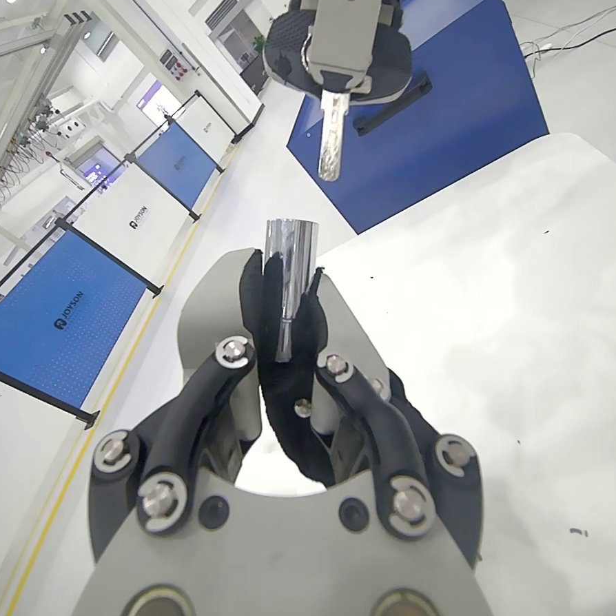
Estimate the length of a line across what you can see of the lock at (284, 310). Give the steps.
Physical size ≈ 5.0 cm
Opposite edges: (281, 362), (292, 218)
Size in the image = √((292 − 281)² + (362 − 218)²) = 144 px
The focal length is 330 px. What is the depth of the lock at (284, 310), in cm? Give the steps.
Depth = focal length × physical size / size in the image = 330 × 5.0 / 144 = 11.5 cm
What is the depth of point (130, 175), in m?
3.918
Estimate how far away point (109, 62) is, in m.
5.098
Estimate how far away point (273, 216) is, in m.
2.756
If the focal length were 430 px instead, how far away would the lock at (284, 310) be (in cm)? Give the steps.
Depth = focal length × physical size / size in the image = 430 × 5.0 / 144 = 14.9 cm
